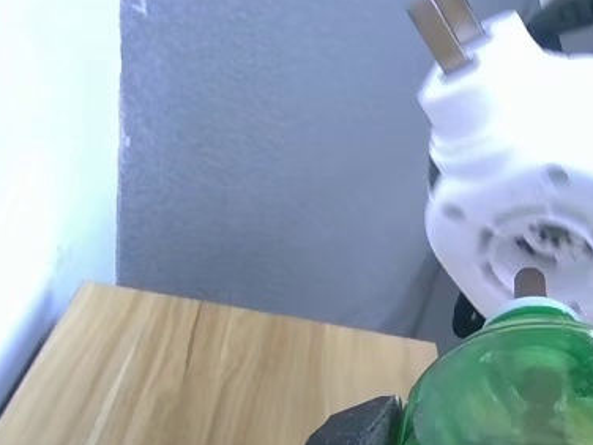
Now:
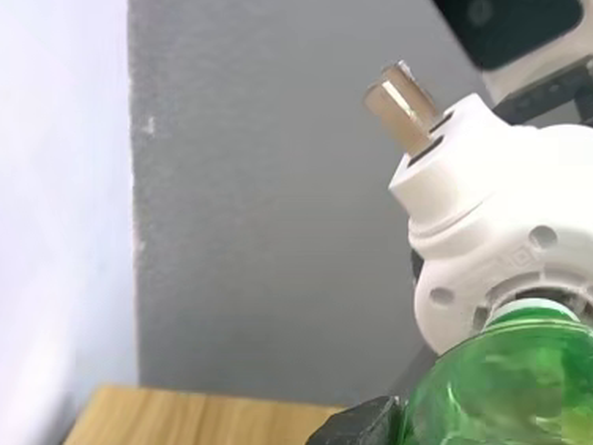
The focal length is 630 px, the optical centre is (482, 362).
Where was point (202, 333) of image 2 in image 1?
[187, 243]
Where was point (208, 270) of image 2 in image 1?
[198, 175]
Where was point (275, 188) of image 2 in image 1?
[274, 91]
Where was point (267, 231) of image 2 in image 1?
[262, 137]
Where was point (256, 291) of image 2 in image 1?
[247, 202]
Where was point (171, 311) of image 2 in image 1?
[155, 216]
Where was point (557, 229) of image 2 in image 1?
moved
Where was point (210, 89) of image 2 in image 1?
out of view
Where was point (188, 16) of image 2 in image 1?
out of view
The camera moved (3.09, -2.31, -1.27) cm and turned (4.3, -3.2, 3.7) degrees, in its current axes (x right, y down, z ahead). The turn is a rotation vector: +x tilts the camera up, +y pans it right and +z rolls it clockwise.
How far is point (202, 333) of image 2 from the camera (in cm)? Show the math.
Same point in image 1: (187, 243)
Lens distortion: small
With the camera's turn undone = (187, 243) rotated by (-4.3, 3.2, -3.7) degrees = (226, 311)
Shift in x = 226 - 202 = 24 px
Pixels from centre = 226 - 482 = -256 px
Depth = (focal length * move right - pixels from centre * move ahead) / shift = (630 * 3.09 - (-256) * (-1.27)) / 24 = (1946.7 - 325.12) / 24 = 1621.58 / 24 = 67.6 cm
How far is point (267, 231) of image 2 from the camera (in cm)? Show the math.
Same point in image 1: (262, 137)
Lens distortion: small
With the camera's turn undone = (262, 137) rotated by (-4.3, 3.2, -3.7) degrees = (293, 205)
Shift in x = 293 - 267 = 26 px
Pixels from centre = 293 - 482 = -189 px
Depth = (focal length * move right - pixels from centre * move ahead) / shift = (630 * 3.09 - (-189) * (-1.27)) / 26 = (1946.7 - 240.03) / 26 = 1706.67 / 26 = 65.6 cm
